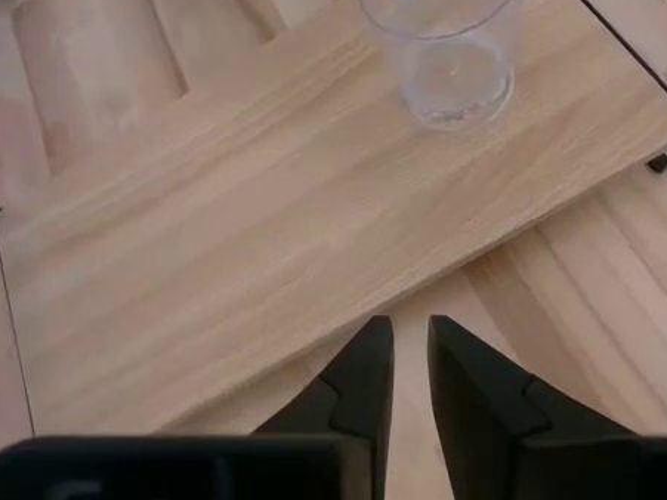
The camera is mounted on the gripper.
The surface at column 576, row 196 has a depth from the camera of 24 cm.
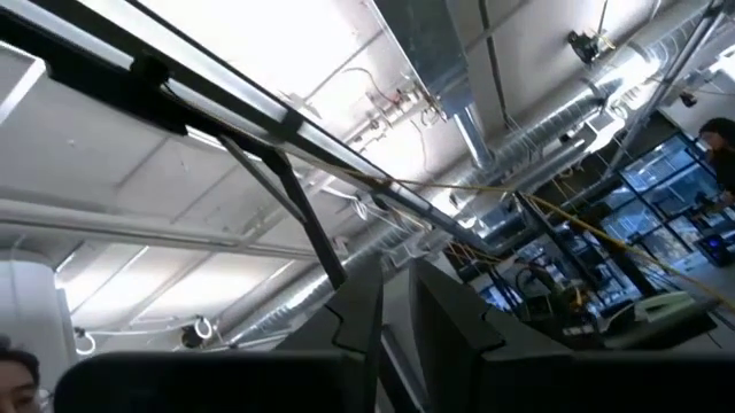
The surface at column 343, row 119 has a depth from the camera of 296 cm.
